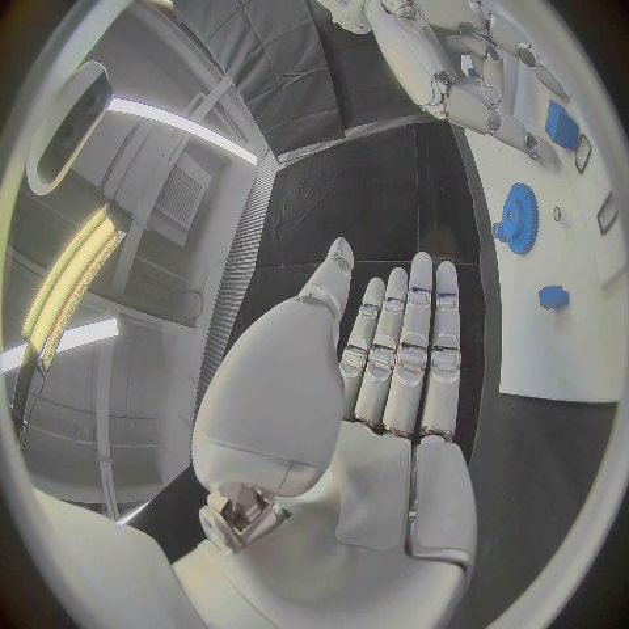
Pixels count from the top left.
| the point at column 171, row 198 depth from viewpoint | 1.27 m |
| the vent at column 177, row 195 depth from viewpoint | 1.33 m |
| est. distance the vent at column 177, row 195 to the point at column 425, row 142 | 2.11 m |
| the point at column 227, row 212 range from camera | 1.60 m |
